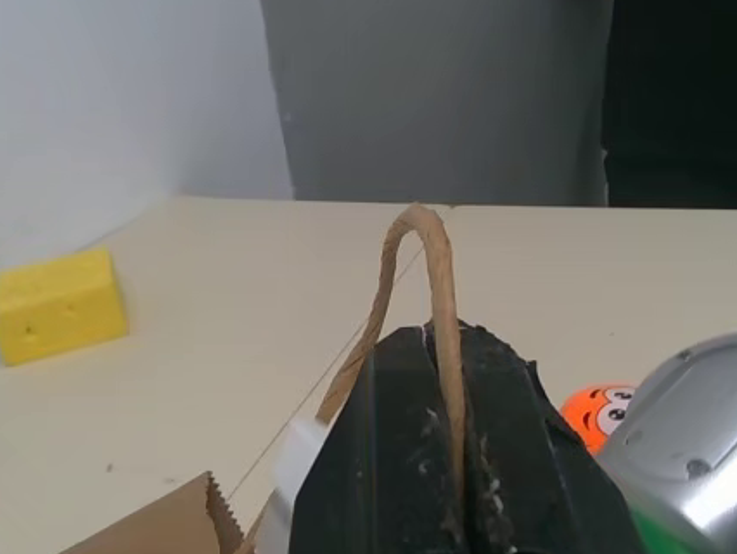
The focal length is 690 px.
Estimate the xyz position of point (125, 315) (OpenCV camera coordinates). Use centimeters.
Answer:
(-20.3, 3.3, 57.2)

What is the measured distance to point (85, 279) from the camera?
0.565m

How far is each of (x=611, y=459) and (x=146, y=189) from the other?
0.761 m

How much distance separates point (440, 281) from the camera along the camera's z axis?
0.276ft

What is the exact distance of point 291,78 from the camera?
103.5cm

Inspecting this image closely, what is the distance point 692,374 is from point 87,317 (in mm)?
493

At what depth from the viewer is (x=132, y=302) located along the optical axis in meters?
0.623

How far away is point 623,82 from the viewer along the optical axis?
0.937 meters

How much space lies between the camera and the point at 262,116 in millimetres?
1009

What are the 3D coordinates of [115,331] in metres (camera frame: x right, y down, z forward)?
(-0.210, 0.045, 0.566)

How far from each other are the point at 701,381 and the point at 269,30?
951 millimetres

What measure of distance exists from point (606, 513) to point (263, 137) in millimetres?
1003

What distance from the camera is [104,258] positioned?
1.971 feet

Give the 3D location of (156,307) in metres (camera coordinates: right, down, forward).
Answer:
(-0.189, 0.027, 0.610)

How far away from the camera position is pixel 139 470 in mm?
413

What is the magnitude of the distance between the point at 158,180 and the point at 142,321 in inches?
12.22

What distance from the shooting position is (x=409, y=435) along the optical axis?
0.064m

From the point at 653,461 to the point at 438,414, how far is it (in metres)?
0.109
